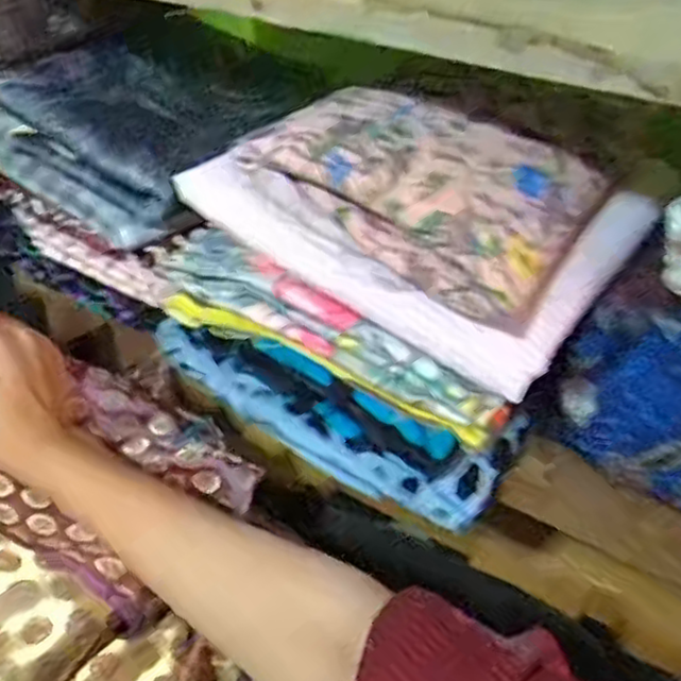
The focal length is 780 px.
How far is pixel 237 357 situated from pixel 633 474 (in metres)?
0.208

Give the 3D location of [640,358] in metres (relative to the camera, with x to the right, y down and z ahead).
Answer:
(0.140, 0.008, 0.369)

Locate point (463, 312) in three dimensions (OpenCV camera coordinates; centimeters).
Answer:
(5.5, -1.2, 35.1)

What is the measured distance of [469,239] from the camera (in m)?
0.340

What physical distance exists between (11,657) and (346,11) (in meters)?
0.343

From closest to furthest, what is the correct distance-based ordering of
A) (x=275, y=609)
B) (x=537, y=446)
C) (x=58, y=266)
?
1. (x=275, y=609)
2. (x=537, y=446)
3. (x=58, y=266)

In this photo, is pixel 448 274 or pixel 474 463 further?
pixel 474 463

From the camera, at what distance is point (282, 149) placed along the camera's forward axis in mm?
372

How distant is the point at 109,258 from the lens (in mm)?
486

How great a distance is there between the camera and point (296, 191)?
37.8cm

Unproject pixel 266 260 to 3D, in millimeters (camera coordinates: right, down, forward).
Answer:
(-38, -41, 398)

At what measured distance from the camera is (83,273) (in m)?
0.504

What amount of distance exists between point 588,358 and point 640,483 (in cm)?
6.5

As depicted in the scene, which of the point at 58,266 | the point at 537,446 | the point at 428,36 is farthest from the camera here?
the point at 58,266

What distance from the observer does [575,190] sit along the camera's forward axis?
38.5 cm

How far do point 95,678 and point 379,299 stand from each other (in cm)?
24.7

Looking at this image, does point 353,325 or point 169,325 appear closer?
point 353,325

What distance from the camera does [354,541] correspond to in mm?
644

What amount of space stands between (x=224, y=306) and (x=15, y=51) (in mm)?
219

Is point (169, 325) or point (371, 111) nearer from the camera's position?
point (371, 111)

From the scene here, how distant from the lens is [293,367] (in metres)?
0.399

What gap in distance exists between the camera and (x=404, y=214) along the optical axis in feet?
1.137

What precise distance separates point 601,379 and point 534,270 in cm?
6.7
